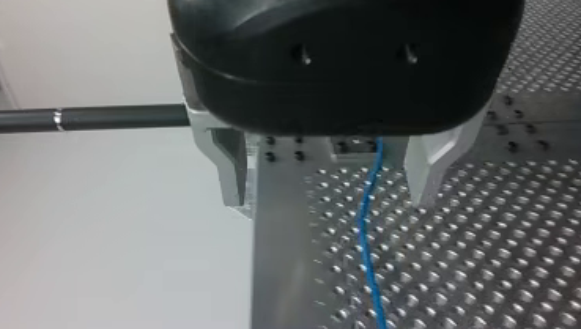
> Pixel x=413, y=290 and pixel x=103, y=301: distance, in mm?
approximately 234 millimeters
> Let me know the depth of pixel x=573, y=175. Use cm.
approximately 44.1 centimeters
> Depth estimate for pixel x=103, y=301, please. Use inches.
approximately 14.5 inches
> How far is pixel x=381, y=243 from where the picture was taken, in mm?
approximately 381 millimeters
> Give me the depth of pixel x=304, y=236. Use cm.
approximately 39.0 centimeters
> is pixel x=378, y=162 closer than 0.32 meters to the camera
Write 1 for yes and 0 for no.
0
